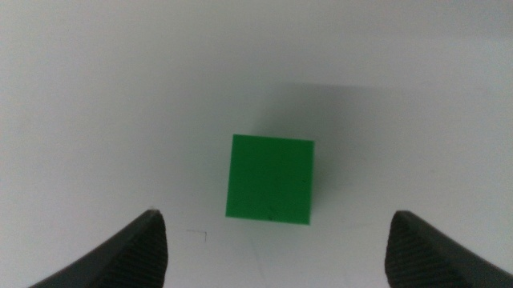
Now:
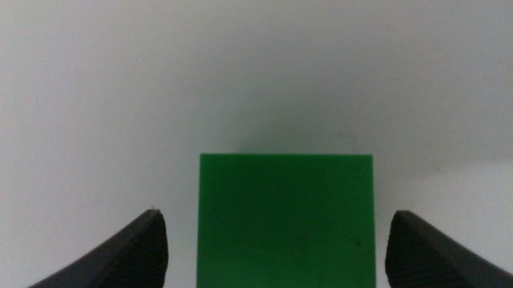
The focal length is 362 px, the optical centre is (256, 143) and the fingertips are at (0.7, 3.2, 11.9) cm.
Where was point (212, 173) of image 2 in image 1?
[239, 147]
